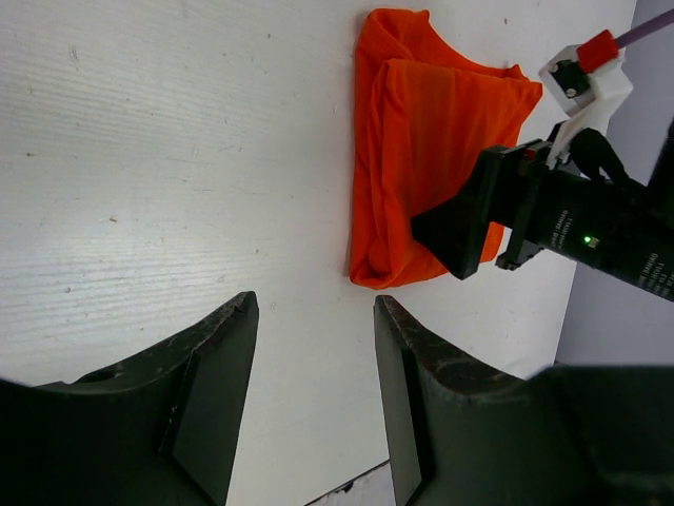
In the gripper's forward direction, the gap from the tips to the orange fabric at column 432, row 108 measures 223 mm.
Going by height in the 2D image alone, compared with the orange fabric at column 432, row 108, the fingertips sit lower.
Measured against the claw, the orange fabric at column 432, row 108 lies right.
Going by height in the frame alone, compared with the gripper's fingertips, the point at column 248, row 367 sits lower.
